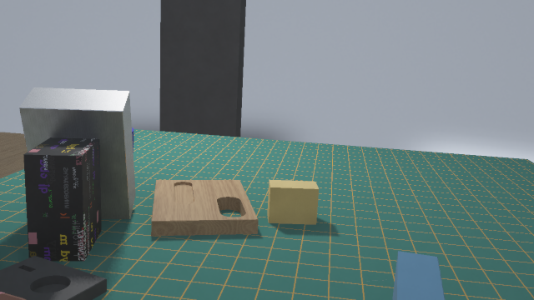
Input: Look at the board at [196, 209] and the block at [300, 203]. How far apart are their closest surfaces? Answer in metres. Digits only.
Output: 0.017
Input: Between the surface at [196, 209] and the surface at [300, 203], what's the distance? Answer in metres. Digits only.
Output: 0.111
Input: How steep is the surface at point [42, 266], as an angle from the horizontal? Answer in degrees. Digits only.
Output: 0
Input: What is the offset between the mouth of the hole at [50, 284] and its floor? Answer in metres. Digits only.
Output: 0.007
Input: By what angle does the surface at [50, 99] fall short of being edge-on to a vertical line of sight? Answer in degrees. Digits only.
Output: 71
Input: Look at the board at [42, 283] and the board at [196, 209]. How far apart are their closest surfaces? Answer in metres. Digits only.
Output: 0.104
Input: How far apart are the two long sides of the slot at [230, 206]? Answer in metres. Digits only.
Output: 0.027
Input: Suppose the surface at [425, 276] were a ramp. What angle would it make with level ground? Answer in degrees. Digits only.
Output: 0
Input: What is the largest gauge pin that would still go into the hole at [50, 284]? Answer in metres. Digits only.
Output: 0.028
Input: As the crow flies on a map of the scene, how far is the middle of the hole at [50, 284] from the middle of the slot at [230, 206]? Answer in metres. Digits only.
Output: 0.216
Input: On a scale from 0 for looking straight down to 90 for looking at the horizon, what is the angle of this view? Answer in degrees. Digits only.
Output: 78
